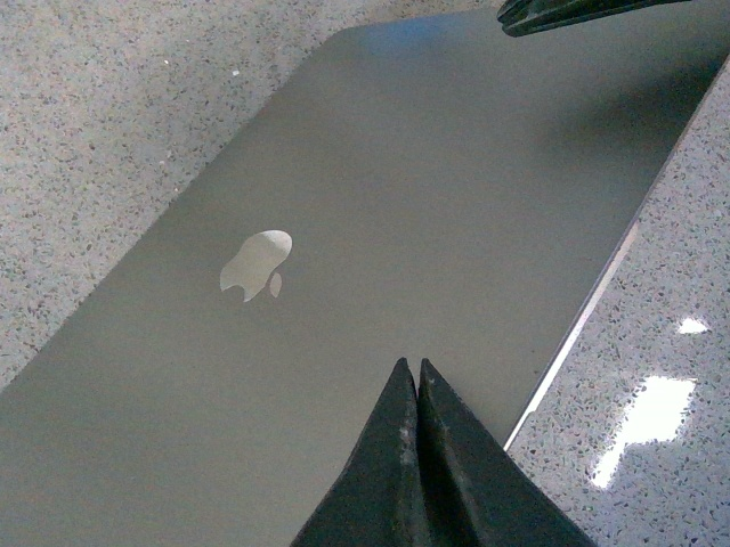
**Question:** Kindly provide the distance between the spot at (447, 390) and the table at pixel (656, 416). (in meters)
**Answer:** 0.205 meters

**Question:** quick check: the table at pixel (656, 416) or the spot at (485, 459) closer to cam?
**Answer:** the spot at (485, 459)

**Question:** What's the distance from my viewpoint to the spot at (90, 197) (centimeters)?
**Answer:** 25.8 centimeters

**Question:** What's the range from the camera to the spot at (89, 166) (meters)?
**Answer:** 0.263 meters

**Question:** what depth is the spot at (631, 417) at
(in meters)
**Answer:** 0.230 meters

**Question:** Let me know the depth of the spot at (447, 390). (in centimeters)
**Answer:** 8.4 centimeters

